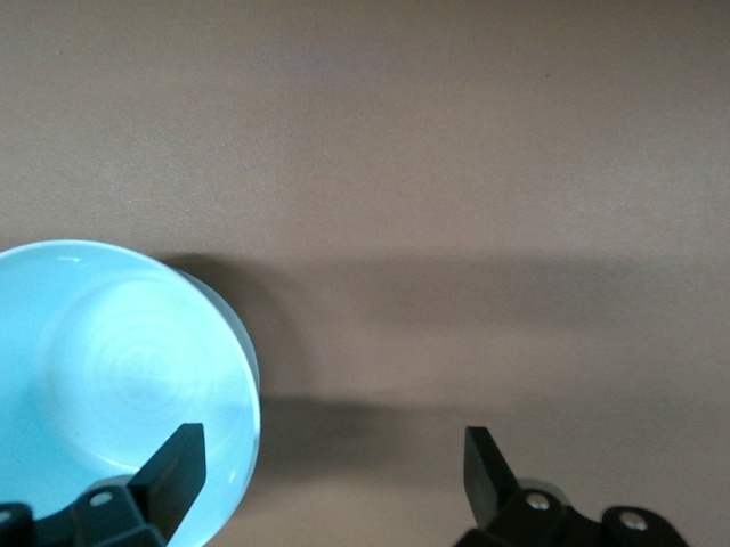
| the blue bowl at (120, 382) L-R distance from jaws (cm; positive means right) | -9 |
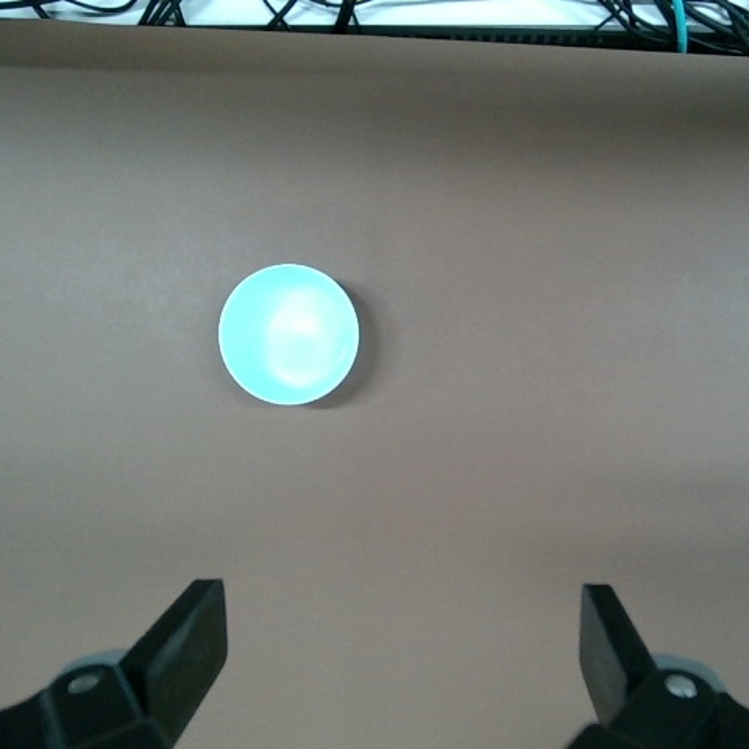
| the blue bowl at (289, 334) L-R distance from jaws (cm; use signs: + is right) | -13 |
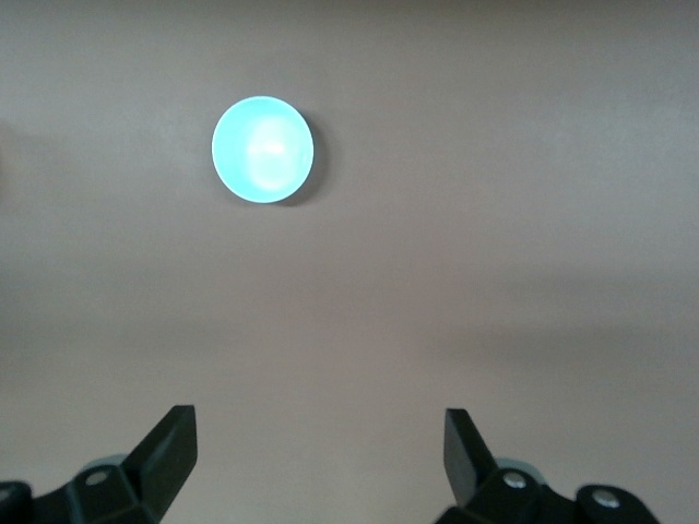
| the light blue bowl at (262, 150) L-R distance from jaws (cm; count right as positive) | -10 |
